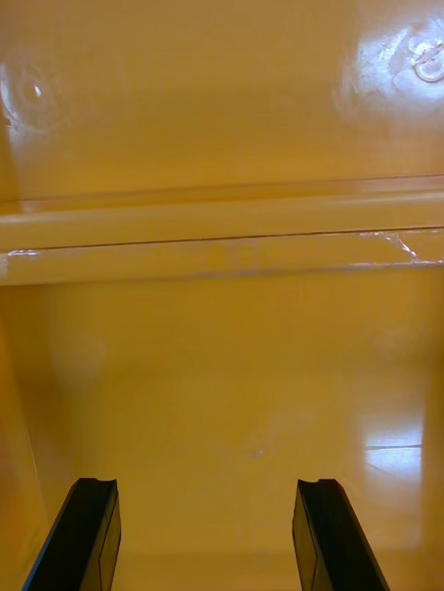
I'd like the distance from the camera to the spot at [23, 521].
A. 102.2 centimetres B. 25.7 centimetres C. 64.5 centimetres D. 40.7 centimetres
B
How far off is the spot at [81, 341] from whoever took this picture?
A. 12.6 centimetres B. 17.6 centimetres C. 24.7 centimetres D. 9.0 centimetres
C
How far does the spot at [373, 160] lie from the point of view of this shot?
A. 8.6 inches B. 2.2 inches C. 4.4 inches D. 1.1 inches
A
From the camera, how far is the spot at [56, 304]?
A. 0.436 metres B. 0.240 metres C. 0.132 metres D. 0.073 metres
B
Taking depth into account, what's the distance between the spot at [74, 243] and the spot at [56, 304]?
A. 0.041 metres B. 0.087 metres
B
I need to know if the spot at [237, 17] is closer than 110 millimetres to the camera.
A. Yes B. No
B
